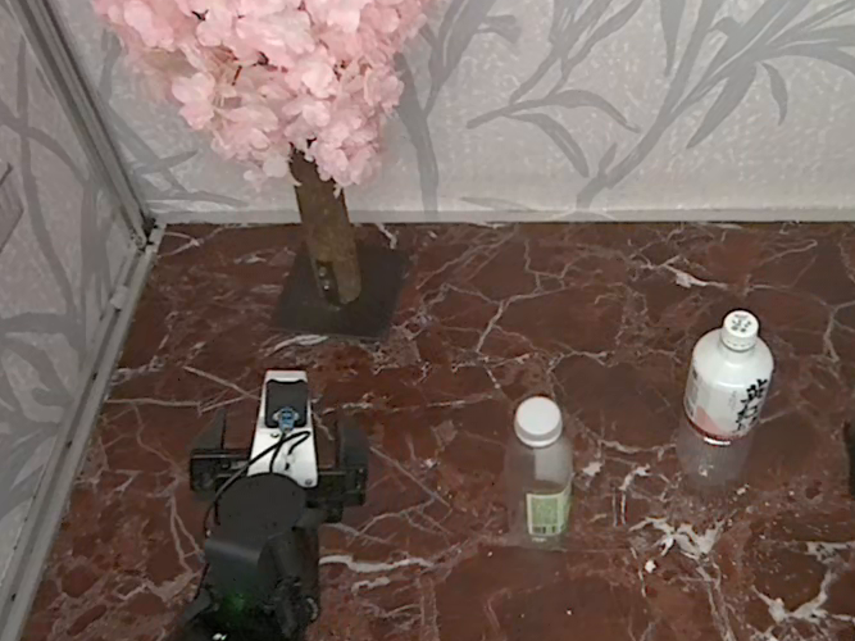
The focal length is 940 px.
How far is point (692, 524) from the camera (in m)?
0.96
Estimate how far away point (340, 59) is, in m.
0.76
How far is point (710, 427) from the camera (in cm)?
89.3
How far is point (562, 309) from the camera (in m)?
1.15
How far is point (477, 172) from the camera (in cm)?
122.5
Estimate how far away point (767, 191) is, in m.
1.25
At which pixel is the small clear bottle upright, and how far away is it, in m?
(540, 454), 0.914 m
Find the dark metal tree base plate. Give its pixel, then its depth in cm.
(304, 307), 113.5 cm
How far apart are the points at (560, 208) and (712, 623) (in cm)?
58.5
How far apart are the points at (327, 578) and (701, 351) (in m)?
0.43
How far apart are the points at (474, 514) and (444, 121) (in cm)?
48.3
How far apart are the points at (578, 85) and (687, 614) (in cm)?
60.7
